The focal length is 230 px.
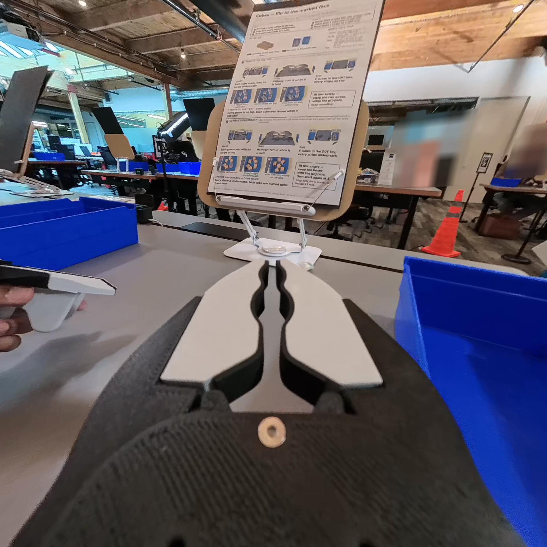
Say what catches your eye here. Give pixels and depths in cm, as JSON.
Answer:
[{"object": "blue bin", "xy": [473, 319], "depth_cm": 32.2}, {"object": "white stand", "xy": [265, 206], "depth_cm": 45.4}]

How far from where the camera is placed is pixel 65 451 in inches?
7.43

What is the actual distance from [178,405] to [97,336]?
0.329 m

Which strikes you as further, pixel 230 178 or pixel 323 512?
pixel 230 178

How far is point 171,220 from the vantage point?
0.851 meters

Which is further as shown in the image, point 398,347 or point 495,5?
point 495,5

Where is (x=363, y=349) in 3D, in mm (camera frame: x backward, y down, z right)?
(-75, 25, 29)

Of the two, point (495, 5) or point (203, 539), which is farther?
point (495, 5)

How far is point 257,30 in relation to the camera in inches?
20.17

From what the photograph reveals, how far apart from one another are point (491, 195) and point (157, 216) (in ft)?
15.443

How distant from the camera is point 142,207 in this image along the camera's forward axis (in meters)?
0.776

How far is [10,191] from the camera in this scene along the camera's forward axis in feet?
3.624

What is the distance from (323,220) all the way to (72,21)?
7.705m

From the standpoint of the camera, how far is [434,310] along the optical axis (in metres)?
0.338

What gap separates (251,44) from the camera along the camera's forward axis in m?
0.509

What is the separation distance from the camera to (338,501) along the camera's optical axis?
4.1 centimetres

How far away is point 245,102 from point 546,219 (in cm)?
511.0

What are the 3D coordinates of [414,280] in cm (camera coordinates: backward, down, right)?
(-33.5, 1.0, 20.6)
